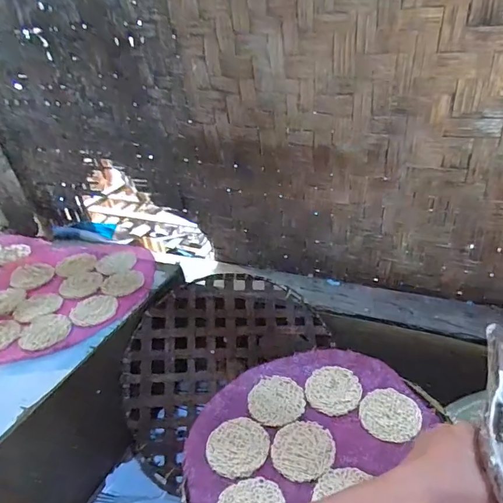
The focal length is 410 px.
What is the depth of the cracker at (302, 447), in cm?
52.1
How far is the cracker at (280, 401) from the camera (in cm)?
58.6
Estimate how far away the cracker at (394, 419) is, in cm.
55.2
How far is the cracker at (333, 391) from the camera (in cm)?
59.4
